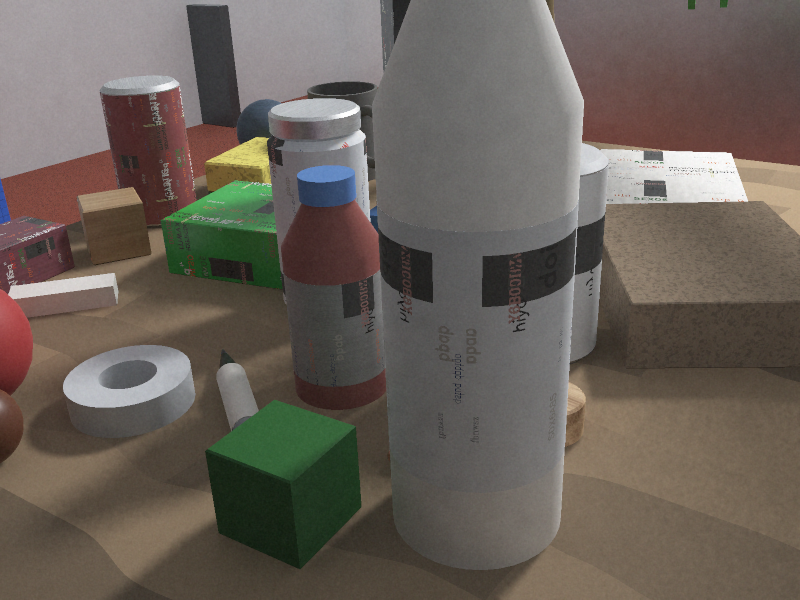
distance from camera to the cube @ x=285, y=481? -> roughly 33.4 cm
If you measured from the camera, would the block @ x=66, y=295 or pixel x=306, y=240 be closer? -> pixel x=306, y=240
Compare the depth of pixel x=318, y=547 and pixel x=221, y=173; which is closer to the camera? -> pixel x=318, y=547
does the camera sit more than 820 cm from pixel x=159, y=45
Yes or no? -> no
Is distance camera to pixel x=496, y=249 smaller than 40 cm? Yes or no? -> yes
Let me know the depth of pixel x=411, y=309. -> roughly 30.9 cm
